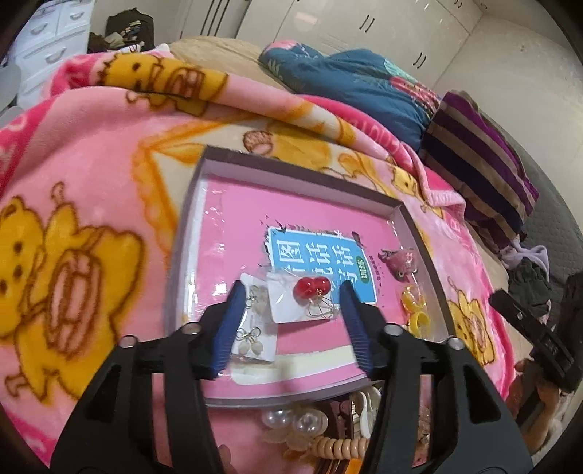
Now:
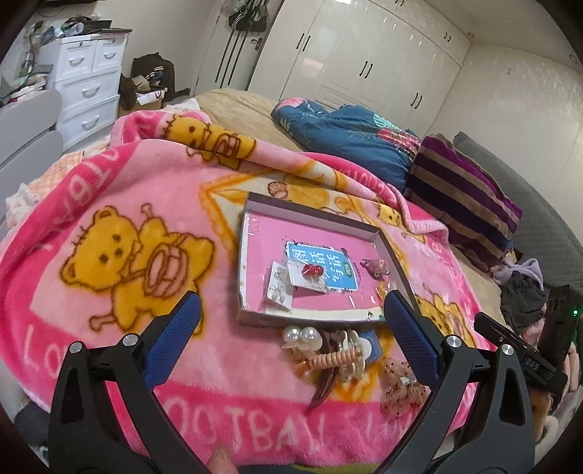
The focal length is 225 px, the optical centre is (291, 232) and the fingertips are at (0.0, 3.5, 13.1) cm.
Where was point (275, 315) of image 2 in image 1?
[246, 394]
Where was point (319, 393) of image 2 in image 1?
out of view
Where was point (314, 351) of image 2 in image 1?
[315, 437]
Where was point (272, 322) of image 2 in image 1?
[241, 402]
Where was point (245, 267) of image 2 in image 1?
[193, 284]
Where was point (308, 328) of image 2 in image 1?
[304, 412]
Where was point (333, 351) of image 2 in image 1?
[346, 434]
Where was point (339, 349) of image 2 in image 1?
[354, 430]
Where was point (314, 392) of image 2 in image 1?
[311, 472]
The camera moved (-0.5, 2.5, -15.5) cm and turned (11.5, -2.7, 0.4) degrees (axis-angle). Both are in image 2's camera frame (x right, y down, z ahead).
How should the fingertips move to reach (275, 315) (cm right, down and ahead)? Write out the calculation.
Same point in image 1: (246, 394)
Lens distortion: too large to triangulate
Depth by eye ≈ 23.1 cm
Right of the camera ≈ -1.7 cm
Down from the camera ≈ 9.0 cm
From the fingertips = (right, down, depth) - fingertips = (-1.7, 9.0, 23.1) - (0.0, 3.5, 13.1) = (-1.7, 5.5, 10.0) cm
Between the fingers? no
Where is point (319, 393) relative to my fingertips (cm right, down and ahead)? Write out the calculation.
Same point in image 1: out of view, so can't triangulate
Depth by eye ≈ 20.1 cm
Right of the camera ≈ 3.1 cm
Down from the camera ≈ 17.8 cm
From the fingertips = (right, down, depth) - fingertips = (3.1, 17.8, 20.1) - (0.0, 3.5, 13.1) = (3.1, 14.3, 7.0) cm
Between the fingers? no
